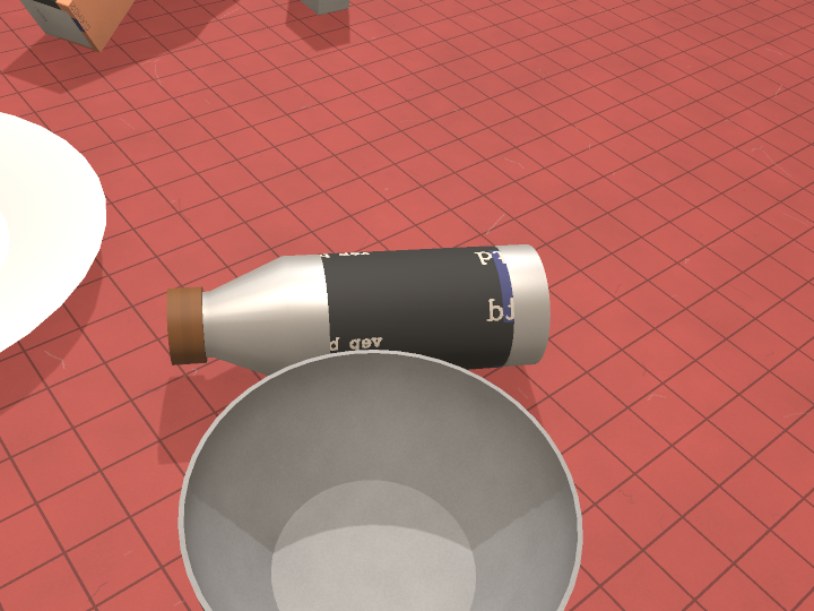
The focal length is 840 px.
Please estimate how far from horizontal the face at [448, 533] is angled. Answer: about 0 deg
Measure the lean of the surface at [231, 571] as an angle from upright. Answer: about 37 deg
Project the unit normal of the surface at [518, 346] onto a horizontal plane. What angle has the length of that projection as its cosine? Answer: about 5 deg
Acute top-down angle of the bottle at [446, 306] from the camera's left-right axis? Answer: about 10 deg
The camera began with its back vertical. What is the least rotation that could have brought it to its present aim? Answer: about 44 deg
